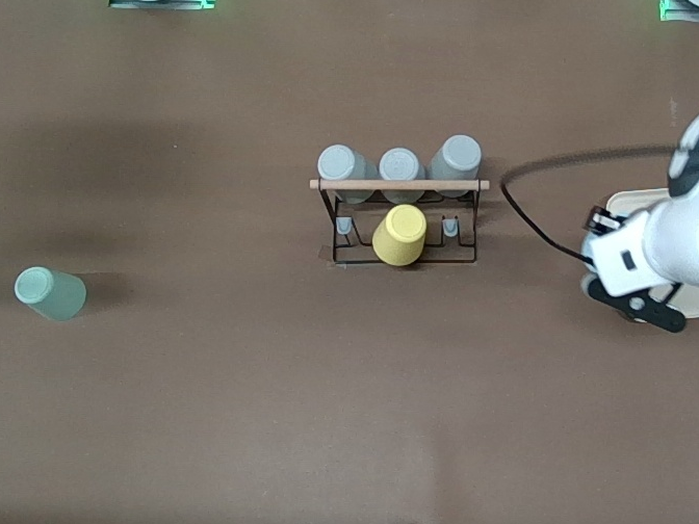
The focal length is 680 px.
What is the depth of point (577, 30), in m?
1.250
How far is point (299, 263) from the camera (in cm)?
110.8
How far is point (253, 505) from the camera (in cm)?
98.6
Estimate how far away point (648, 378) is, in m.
1.043
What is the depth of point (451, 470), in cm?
100.2
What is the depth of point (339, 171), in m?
0.976
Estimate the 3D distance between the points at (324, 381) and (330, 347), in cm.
5.2
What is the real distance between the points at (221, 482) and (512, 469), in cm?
42.9
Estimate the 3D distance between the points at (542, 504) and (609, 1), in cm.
89.7
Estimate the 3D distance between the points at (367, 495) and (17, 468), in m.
0.521
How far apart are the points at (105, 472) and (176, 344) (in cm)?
20.6
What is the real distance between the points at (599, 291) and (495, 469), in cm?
39.7
